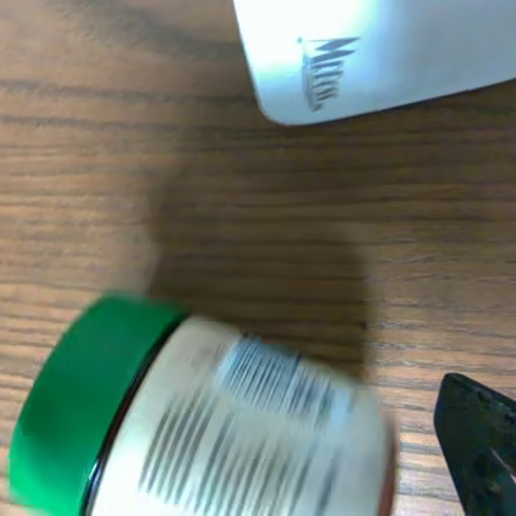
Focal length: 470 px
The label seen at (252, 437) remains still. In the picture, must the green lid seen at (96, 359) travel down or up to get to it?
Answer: Down
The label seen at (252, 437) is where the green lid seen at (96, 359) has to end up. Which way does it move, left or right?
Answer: Right
